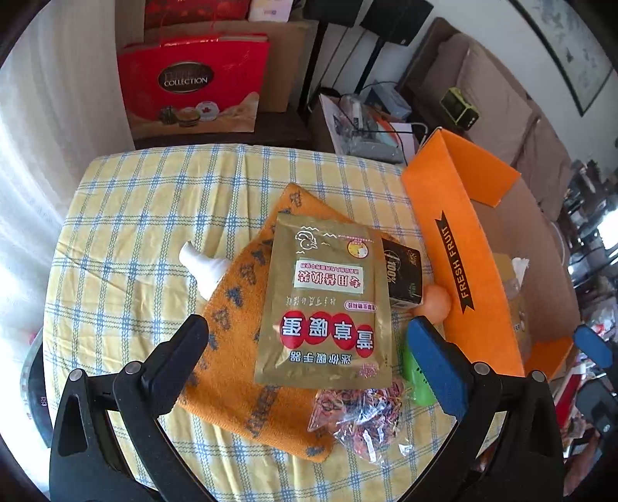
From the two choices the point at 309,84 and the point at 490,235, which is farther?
the point at 309,84

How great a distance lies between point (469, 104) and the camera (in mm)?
480

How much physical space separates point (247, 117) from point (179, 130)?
0.160 metres

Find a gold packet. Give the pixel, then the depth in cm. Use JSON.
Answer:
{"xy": [325, 305], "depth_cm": 14.8}

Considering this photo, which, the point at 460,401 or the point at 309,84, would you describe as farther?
the point at 309,84

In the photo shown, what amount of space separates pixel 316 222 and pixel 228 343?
10.7cm

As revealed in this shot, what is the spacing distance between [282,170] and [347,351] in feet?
0.607

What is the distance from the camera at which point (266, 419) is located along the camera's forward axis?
12.5cm

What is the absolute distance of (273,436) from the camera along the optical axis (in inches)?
4.66

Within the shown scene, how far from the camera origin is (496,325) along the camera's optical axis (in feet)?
0.440

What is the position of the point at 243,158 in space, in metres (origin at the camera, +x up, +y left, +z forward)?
(0.094, 0.066, 0.230)

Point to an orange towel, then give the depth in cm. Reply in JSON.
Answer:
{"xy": [232, 328], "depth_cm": 13.9}

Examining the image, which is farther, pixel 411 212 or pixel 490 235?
pixel 490 235

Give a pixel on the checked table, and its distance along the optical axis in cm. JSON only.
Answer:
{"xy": [147, 216], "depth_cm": 17.8}

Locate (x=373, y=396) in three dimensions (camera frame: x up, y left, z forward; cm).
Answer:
(-10.2, -4.6, 13.8)

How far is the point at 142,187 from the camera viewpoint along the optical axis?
0.619ft

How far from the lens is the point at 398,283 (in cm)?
17.4

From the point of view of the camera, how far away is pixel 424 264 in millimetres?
234

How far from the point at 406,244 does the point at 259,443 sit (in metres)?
0.231

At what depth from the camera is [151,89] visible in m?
0.317
